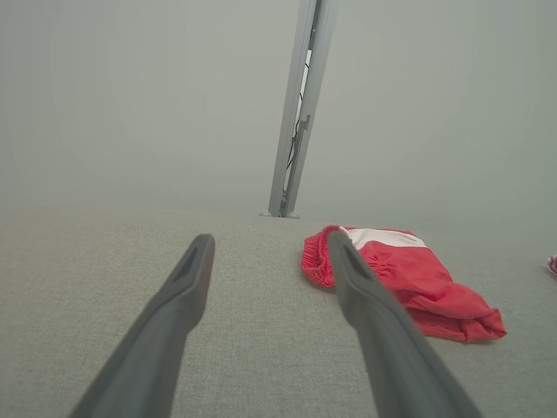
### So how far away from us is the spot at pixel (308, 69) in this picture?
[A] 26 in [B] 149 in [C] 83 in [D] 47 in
[A]

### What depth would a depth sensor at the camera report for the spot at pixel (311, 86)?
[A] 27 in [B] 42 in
[A]

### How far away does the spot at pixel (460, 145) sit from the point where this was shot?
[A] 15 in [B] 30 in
[B]

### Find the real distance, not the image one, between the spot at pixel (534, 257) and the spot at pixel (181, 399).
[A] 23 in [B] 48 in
[A]

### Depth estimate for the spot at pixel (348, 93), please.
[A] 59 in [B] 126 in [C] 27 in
[C]

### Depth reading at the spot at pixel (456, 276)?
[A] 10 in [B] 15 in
[B]

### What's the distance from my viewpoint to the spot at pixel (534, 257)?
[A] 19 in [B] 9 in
[A]

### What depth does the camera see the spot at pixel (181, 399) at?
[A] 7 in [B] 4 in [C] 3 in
[A]

